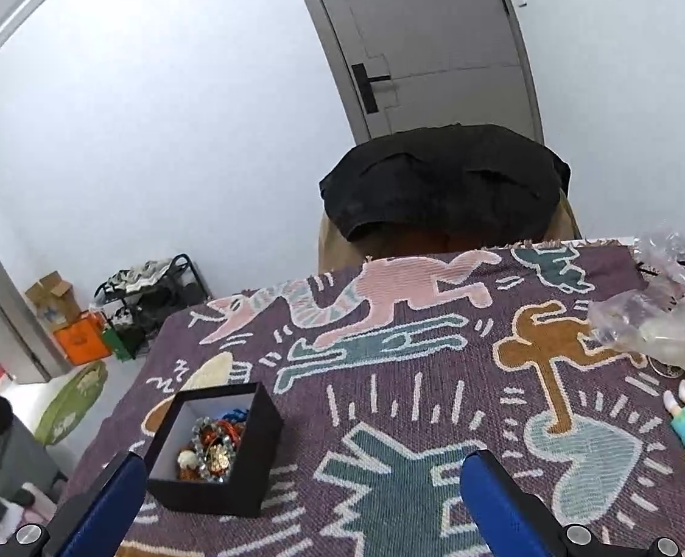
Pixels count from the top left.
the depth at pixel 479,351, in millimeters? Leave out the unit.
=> 381
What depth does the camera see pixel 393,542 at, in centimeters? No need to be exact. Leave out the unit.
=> 23
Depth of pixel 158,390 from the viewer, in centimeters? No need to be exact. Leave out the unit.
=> 47
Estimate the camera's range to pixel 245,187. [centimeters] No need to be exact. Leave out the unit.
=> 178
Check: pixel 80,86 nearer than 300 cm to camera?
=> yes
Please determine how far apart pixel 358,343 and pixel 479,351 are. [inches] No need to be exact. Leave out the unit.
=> 6
